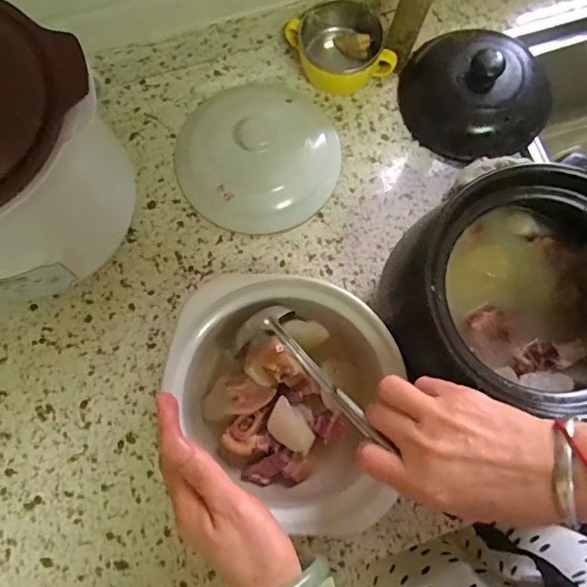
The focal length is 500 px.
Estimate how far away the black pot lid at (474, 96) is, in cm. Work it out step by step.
Opposite edges: (397, 96), (552, 96)
True size ≈ 18.1 cm
Apparent size = 552 - 397 = 155 px
Depth = focal length × true size / apparent size = 500 × 18.1 / 155 = 58.4 cm
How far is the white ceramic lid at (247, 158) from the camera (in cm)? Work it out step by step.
Opposite edges: (173, 158), (341, 158)
True size ≈ 18.7 cm
Apparent size = 341 - 173 = 168 px
Depth = focal length × true size / apparent size = 500 × 18.7 / 168 = 55.7 cm
